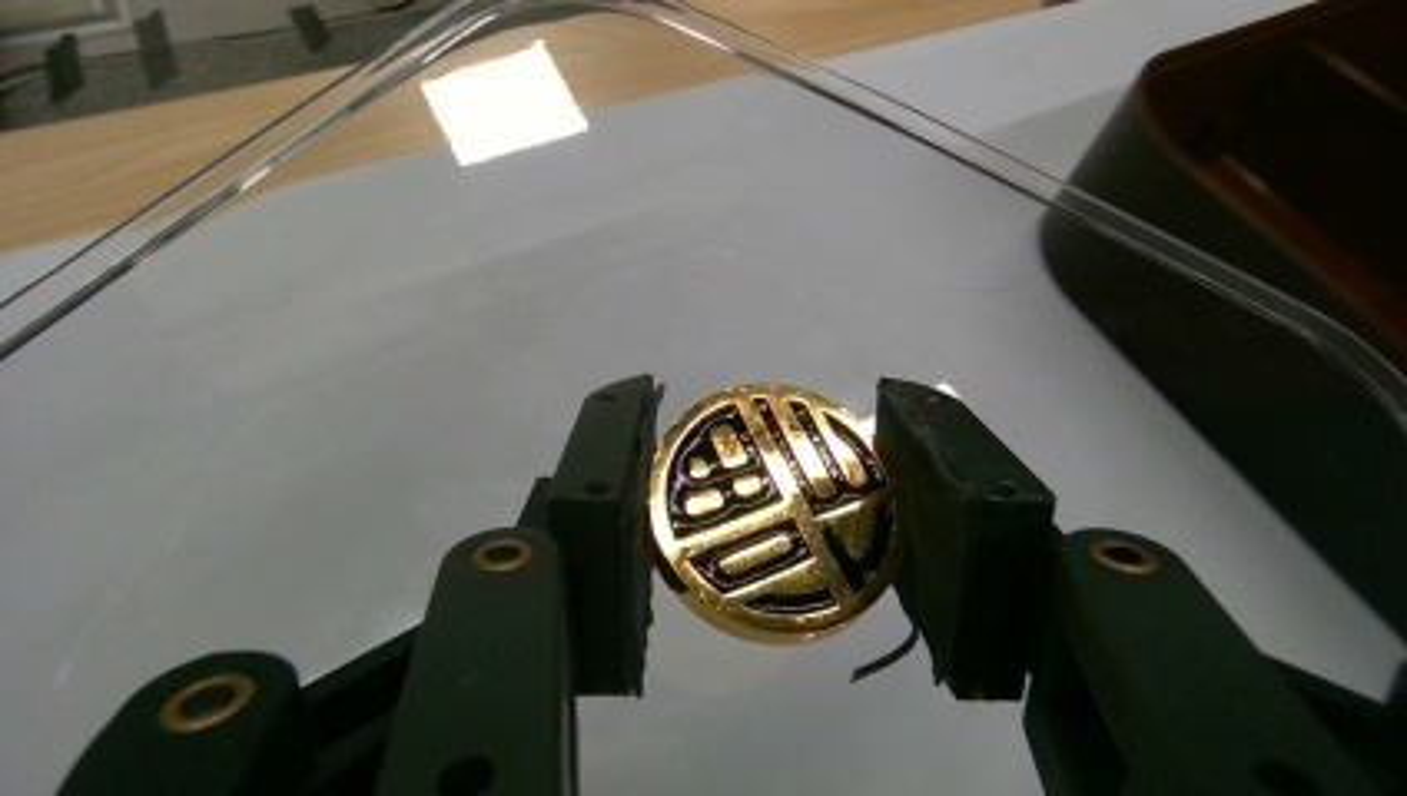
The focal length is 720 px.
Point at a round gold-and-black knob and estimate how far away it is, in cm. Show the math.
Location: (771, 512)
Edge pixels: (773, 386), (773, 641)
Apparent size = 641 − 386 = 255 px
Real size ≈ 3.4 cm
Depth = focal length × real size / apparent size = 720 × 3.4 / 255 = 9.6 cm
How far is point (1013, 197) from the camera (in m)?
0.290
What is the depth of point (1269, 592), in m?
0.211
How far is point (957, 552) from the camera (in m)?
0.077
